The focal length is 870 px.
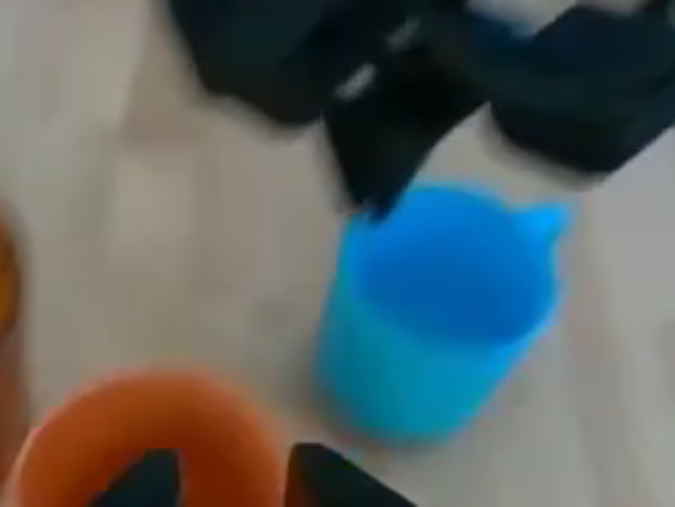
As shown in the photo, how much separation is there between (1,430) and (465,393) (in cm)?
18.9

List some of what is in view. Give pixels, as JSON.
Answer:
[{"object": "short cup", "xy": [217, 470]}]

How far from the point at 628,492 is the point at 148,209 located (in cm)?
26.8

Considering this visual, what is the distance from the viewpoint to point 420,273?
0.39 m

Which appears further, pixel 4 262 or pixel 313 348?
pixel 313 348

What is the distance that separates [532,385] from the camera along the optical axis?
0.43 m

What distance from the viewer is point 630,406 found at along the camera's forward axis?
1.426ft

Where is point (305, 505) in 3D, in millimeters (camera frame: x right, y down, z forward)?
(-3, 27, 91)

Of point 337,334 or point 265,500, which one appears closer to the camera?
point 265,500

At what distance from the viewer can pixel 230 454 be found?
0.874 ft

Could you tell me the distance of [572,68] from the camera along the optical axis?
0.26m

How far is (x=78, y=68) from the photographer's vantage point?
20.24 inches

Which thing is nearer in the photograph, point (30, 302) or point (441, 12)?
point (441, 12)

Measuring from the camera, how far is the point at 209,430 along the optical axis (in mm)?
264

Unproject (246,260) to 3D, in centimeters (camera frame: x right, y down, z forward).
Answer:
(-4.8, 0.4, 44.8)

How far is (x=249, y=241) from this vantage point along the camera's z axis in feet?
1.50

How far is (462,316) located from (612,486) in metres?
0.11

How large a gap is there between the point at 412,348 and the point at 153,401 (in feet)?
0.41
